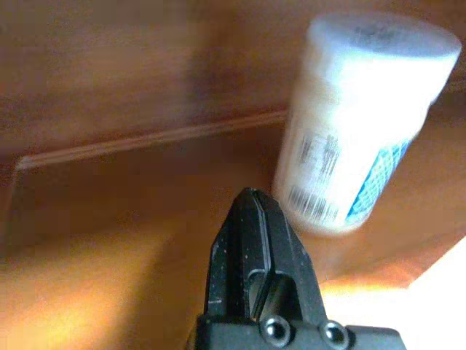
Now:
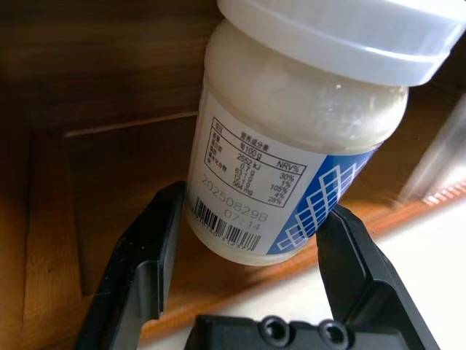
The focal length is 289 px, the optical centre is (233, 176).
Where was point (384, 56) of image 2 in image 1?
moved
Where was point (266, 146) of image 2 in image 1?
moved
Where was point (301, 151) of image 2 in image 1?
moved
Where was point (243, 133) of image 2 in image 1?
moved
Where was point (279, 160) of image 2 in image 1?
moved
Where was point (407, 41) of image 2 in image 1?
moved
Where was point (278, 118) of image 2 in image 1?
moved
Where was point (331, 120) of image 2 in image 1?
moved
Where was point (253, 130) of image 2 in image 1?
moved
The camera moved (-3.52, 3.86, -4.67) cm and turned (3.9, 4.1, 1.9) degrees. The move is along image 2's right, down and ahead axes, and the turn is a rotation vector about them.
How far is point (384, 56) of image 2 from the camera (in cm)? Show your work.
In image 1: it moved, so can't triangulate
Depth by eye ≈ 5.3 cm
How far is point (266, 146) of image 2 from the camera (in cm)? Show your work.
In image 1: it moved, so can't triangulate
Depth by eye ≈ 6.7 cm
